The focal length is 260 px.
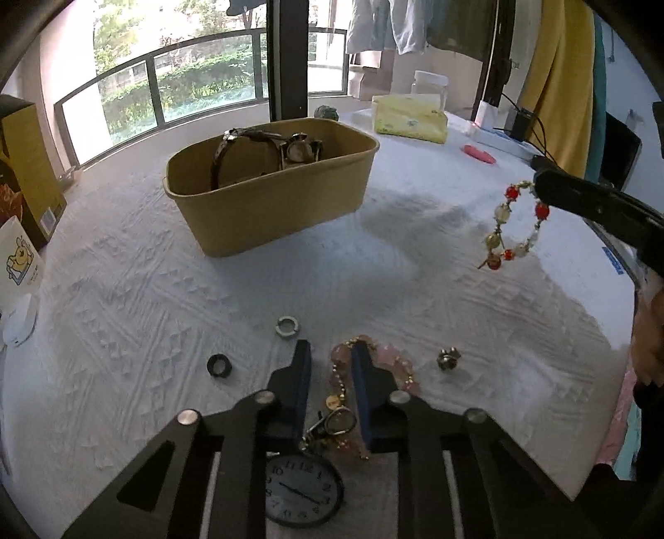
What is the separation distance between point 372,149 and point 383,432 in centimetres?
19.6

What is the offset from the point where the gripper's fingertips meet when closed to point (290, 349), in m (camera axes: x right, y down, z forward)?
(-0.020, 0.000, 0.001)

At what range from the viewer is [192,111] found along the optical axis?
52.64 inches

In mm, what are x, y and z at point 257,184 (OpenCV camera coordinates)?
(-41, -58, 138)

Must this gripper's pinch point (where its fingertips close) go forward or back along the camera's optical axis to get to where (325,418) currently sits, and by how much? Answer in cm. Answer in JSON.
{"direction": "back", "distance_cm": 2.5}

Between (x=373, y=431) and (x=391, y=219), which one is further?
(x=391, y=219)

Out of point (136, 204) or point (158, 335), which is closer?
point (158, 335)

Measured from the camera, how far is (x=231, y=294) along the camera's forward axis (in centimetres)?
15.2

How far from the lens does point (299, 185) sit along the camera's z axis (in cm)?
15.5

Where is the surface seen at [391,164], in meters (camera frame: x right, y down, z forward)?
(0.075, -0.142, 0.273)

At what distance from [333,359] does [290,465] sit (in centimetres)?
5.9

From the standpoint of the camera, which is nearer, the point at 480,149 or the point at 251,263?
the point at 251,263

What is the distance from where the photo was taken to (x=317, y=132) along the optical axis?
23.1 centimetres

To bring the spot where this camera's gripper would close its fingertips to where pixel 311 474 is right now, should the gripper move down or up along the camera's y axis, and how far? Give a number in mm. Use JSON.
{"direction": "down", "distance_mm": 44}

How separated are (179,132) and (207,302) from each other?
1.825 m

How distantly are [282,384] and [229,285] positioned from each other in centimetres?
9.1

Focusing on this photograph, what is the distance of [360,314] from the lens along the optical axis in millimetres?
146

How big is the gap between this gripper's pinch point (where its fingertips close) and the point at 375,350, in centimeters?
2.6

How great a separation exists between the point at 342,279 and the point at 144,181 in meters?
0.309

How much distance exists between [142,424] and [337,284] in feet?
0.477

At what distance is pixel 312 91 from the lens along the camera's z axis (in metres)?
1.682

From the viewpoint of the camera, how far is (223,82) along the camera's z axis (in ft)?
4.208

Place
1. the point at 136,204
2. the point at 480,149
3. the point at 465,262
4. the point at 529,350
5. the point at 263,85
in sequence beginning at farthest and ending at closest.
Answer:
the point at 263,85 → the point at 480,149 → the point at 136,204 → the point at 465,262 → the point at 529,350

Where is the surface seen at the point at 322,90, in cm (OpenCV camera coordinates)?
(-4.6, -164.8, 171.2)

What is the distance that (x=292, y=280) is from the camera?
161 mm

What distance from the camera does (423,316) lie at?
0.146 m

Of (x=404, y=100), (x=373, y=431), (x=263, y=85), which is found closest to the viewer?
(x=373, y=431)
